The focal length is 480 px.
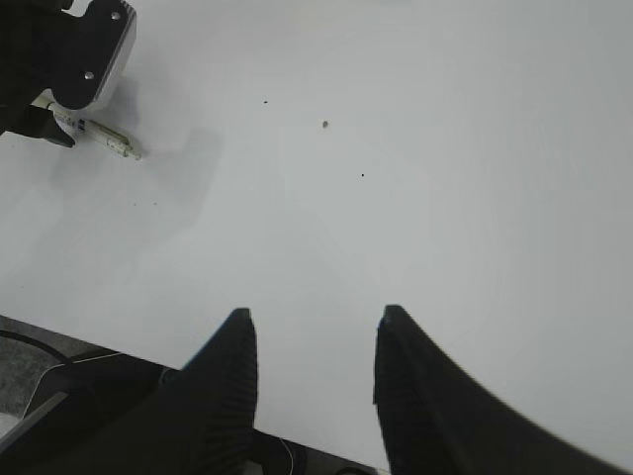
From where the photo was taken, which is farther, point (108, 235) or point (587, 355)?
point (108, 235)

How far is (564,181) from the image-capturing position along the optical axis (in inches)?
16.54

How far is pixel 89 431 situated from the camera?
77.6 centimetres

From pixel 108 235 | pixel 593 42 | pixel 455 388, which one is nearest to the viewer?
pixel 455 388

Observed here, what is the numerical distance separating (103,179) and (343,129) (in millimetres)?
216

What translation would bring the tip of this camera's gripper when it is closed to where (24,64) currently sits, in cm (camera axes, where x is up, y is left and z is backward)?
(11.5, 16.9, -16.2)

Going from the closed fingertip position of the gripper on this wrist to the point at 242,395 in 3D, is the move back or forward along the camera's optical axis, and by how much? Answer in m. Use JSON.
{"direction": "back", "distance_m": 0.024}

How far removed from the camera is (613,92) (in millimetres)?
441

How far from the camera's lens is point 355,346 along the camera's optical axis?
388 millimetres

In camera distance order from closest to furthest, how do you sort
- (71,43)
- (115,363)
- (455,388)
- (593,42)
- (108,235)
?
(455,388) < (71,43) < (108,235) < (593,42) < (115,363)

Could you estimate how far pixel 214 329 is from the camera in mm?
394

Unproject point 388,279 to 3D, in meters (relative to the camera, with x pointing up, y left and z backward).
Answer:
(-0.050, -0.057, -0.401)

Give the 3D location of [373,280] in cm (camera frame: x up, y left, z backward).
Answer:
(-5.1, -4.5, -40.1)

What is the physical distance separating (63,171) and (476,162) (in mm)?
361

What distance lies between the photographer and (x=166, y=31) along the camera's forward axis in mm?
463

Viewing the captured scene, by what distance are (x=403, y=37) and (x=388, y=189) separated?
0.151m

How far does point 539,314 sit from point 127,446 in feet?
1.268

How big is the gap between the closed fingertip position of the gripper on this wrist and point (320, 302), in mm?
279

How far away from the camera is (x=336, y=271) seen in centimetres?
40.3

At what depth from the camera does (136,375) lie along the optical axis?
982 millimetres

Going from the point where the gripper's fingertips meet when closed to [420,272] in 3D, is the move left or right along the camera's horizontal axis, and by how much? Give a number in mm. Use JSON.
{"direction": "right", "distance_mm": 86}

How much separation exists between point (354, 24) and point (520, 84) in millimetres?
163

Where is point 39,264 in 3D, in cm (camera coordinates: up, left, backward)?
(-3.8, 23.3, -40.9)

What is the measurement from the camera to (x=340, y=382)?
1.253 ft

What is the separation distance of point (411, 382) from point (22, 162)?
1.479 ft

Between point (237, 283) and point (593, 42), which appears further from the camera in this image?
point (593, 42)
